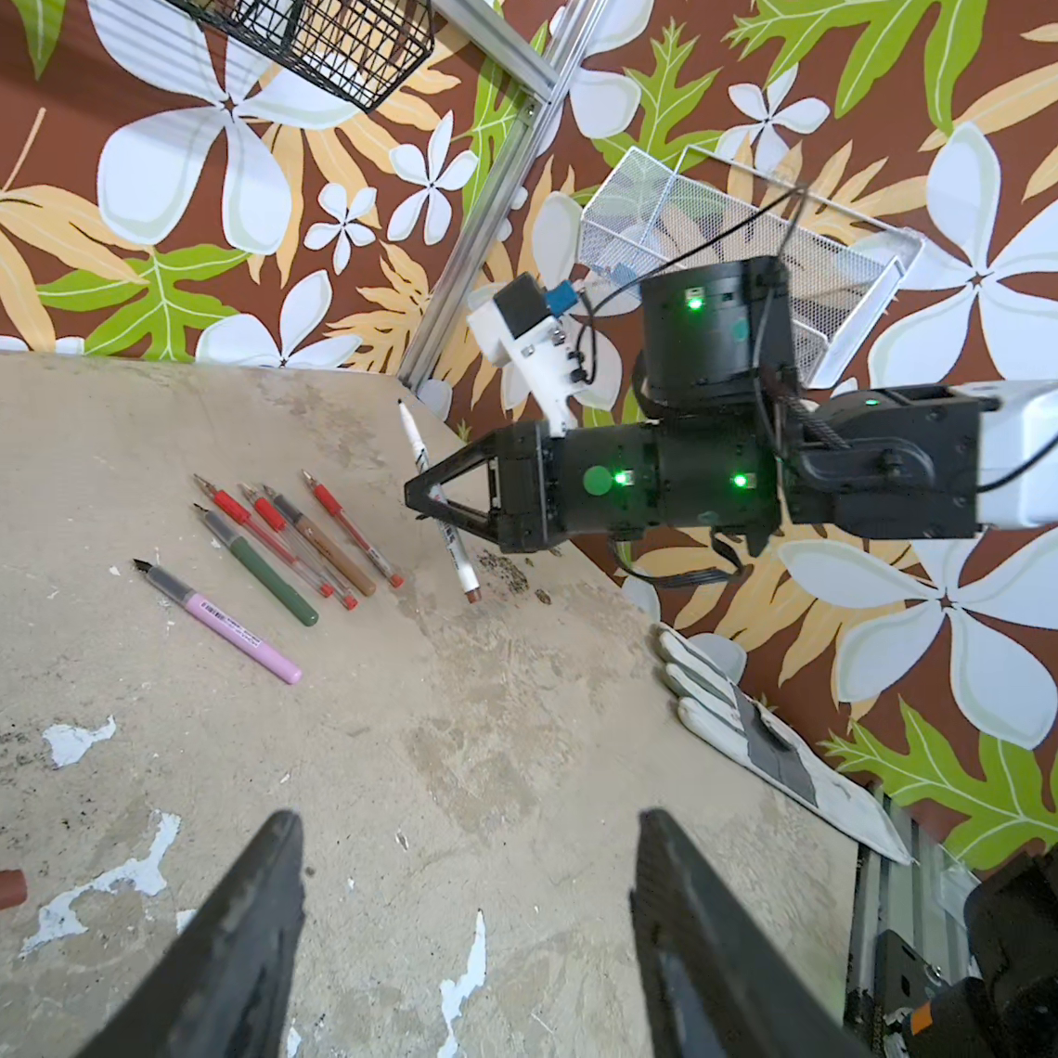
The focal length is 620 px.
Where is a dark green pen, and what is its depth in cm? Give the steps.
Pixel: (223, 530)
Edges: (196, 504), (315, 623)
Size in pixels = √((315 − 196)² + (623 − 504)²) = 168 px
Real size ≈ 12.3 cm
Depth = focal length × real size / size in pixels = 620 × 12.3 / 168 = 45.4 cm
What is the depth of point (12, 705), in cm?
29.0
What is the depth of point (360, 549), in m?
0.52
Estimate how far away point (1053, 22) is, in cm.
51.0
